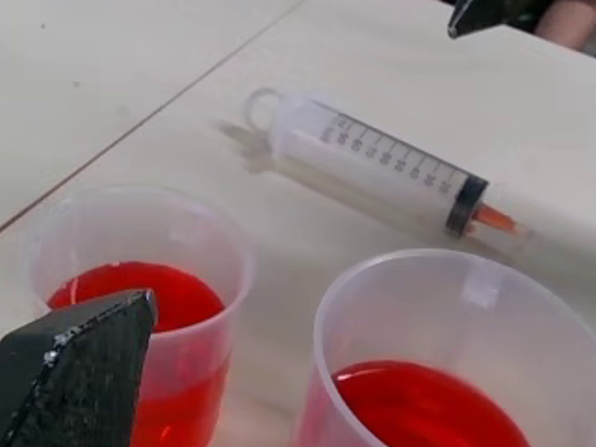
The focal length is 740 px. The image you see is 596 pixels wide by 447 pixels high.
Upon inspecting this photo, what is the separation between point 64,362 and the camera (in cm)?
7.3

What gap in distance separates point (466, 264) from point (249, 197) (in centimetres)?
19.5

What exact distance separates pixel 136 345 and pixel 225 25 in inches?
20.21

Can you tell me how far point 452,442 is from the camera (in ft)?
0.84

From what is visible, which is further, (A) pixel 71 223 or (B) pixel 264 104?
(B) pixel 264 104

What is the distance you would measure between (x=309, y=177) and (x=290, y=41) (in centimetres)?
17.6

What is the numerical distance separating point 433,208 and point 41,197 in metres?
0.21

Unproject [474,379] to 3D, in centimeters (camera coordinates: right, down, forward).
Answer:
(6.4, 5.7, 26.3)

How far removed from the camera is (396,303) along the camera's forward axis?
0.25m

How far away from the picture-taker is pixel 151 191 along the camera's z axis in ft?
0.89

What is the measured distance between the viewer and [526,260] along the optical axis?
0.42 meters

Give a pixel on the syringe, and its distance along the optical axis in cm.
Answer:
[385,166], 41.8 cm

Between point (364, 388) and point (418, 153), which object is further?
point (418, 153)

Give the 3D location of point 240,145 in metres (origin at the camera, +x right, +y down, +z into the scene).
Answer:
(-0.035, -0.047, 0.454)

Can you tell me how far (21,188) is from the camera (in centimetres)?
38.7

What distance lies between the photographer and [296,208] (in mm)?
418

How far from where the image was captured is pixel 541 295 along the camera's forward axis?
23.6cm
